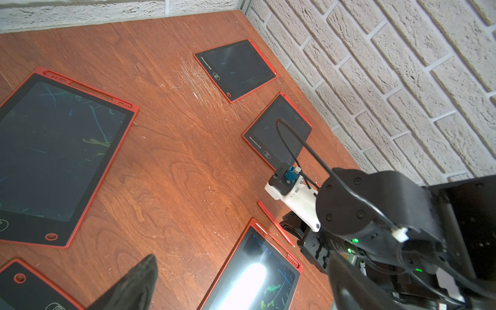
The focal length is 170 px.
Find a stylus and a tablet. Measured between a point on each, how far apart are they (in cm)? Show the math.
Stylus: pixel (260, 204), depth ≈ 35.4 cm
Tablet: pixel (64, 123), depth ≈ 25.7 cm
Gap across the image ≈ 33.0 cm
Depth gap = 35.4 - 25.7 = 9.7 cm
Distance = √(gap across the image² + depth gap²) = √(33.0² + 9.7²) = 34.4 cm
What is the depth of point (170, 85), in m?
0.361
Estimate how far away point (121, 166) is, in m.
0.273
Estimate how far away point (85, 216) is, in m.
0.234
